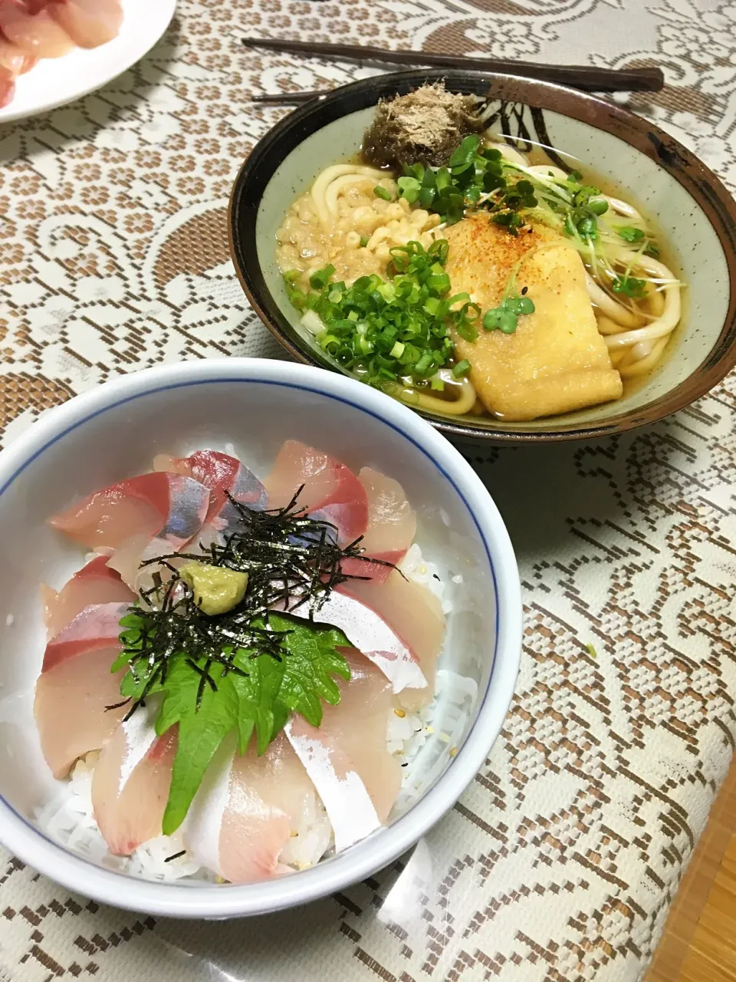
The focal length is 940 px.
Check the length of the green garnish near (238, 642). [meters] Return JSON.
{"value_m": 0.091}
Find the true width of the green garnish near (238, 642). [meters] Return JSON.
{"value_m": 0.057}
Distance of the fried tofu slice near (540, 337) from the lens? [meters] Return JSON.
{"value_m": 0.337}
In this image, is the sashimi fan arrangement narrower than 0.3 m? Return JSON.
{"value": true}
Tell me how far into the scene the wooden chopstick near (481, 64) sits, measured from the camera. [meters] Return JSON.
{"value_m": 0.440}
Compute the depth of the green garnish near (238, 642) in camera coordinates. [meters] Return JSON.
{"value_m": 0.247}
